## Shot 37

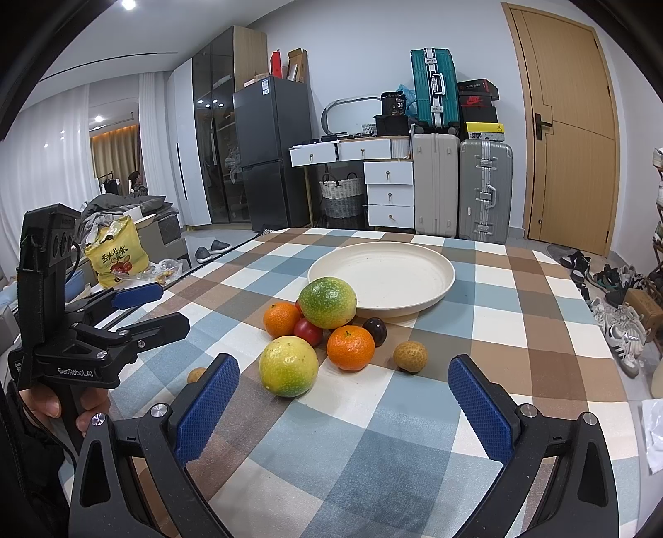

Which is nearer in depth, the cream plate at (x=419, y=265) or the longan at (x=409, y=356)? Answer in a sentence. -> Weighing the cream plate at (x=419, y=265) against the longan at (x=409, y=356) for camera distance, the nearer is the longan.
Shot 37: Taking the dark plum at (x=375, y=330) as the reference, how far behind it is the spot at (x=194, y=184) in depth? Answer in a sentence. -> The depth of the spot at (x=194, y=184) exceeds that of the dark plum at (x=375, y=330) by 107 in.
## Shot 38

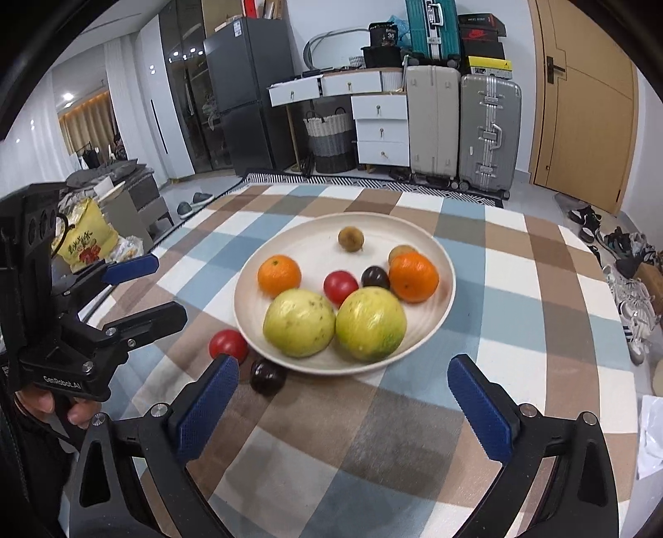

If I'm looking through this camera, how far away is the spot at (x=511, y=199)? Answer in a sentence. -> The spot at (x=511, y=199) appears at a camera distance of 57 in.
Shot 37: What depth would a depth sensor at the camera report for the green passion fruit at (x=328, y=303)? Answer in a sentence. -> The range from the camera to the green passion fruit at (x=328, y=303) is 10 in.
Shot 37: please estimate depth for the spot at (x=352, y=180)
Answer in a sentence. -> The z-distance from the camera to the spot at (x=352, y=180) is 81 in.
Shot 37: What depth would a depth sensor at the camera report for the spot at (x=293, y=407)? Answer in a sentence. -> The spot at (x=293, y=407) has a depth from the camera of 8 in.
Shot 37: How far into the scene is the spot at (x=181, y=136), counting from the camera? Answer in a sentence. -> Along the camera's viewing axis, the spot at (x=181, y=136) is 104 in out.
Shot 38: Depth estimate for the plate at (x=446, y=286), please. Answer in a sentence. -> Judging by eye, the plate at (x=446, y=286) is 9 in from the camera.
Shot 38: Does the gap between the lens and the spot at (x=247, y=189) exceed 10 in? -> yes
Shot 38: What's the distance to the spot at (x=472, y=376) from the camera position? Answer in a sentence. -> The camera sees the spot at (x=472, y=376) at a depth of 3 in.
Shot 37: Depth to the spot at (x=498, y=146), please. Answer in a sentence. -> The distance between the lens and the spot at (x=498, y=146) is 51 in.
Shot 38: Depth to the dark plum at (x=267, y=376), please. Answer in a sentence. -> Along the camera's viewing axis, the dark plum at (x=267, y=376) is 7 in out.
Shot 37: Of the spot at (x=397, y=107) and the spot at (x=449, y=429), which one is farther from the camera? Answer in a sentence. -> Between the spot at (x=449, y=429) and the spot at (x=397, y=107), the greater distance from the camera belongs to the spot at (x=397, y=107).
